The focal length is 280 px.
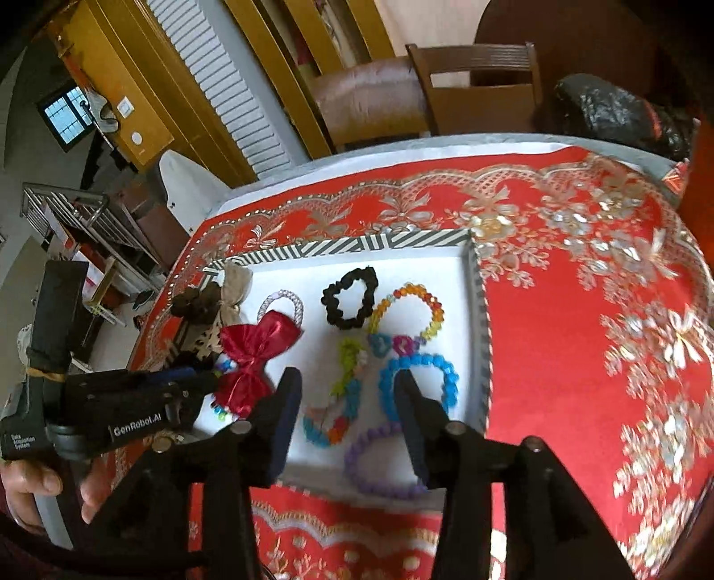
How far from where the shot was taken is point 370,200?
360mm

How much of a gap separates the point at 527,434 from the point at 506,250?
0.18 metres

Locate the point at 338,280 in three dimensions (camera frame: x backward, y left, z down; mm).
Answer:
(-283, 7, -25)

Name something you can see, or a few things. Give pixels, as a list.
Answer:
- purple bracelet (379, 464)
- multicoloured bracelet (338, 405)
- red cloth (580, 357)

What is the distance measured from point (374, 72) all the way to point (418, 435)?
3.037 feet

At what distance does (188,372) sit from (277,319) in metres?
0.10

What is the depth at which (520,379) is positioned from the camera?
6.91 inches

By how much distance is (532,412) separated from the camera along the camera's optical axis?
0.16 m

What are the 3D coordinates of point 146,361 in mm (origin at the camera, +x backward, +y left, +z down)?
(-351, 322, 92)

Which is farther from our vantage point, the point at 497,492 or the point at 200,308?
the point at 200,308

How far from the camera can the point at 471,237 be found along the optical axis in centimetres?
21.9

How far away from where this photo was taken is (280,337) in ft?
0.84

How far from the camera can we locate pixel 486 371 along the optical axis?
163 mm

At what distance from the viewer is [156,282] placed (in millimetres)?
1986

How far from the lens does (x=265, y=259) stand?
324mm

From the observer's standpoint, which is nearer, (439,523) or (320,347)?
(439,523)

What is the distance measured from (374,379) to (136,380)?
203 millimetres
